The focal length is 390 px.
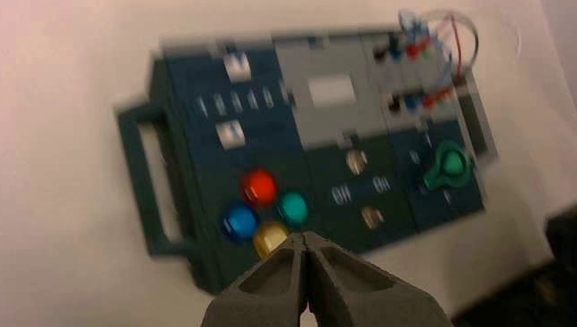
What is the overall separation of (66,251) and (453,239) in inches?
17.73

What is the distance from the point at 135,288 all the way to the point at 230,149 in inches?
6.31

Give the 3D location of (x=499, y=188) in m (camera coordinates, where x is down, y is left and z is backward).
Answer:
(0.036, -0.303, -0.559)

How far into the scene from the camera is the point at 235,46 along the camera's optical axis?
1.134ft

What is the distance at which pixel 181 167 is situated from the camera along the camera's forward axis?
311 millimetres

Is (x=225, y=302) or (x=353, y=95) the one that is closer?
(x=225, y=302)

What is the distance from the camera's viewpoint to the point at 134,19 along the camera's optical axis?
1.329 ft

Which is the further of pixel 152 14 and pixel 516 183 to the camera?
pixel 516 183

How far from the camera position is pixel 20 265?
1.044 feet

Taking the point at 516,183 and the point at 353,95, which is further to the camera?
the point at 516,183

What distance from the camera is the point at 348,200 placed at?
1.173ft

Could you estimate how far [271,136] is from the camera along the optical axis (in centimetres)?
34.1

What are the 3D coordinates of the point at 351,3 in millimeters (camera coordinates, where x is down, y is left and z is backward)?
(-213, -83, -525)

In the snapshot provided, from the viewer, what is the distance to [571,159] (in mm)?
638

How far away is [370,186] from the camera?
1.216ft

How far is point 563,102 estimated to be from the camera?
2.172 ft

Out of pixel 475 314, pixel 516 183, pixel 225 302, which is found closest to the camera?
pixel 225 302

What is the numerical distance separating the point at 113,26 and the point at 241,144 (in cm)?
19.9

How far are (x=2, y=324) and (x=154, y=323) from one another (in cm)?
12.1

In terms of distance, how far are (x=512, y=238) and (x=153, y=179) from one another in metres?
0.49

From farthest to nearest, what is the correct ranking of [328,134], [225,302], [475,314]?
[475,314]
[328,134]
[225,302]

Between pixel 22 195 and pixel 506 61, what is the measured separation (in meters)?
0.68

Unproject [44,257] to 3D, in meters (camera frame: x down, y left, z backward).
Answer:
(0.083, 0.214, -0.326)
